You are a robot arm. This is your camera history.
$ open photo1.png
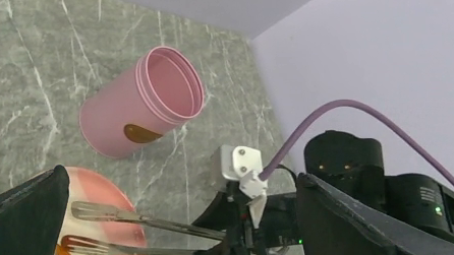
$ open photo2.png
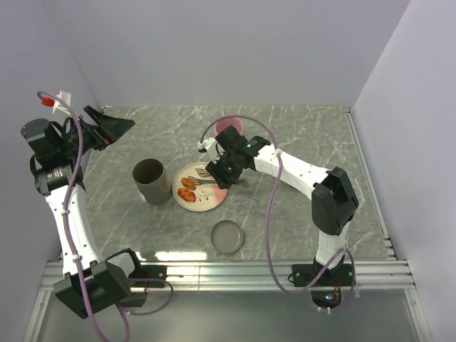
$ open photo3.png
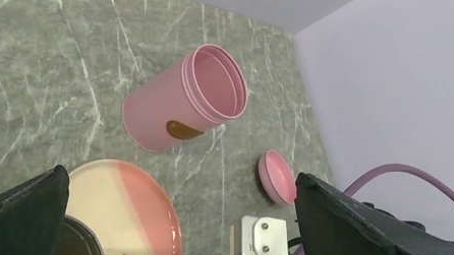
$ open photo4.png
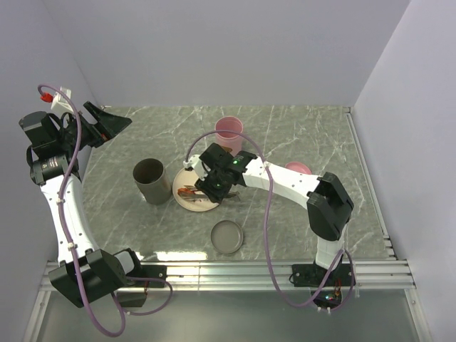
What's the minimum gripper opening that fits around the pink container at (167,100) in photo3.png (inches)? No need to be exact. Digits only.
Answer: 4
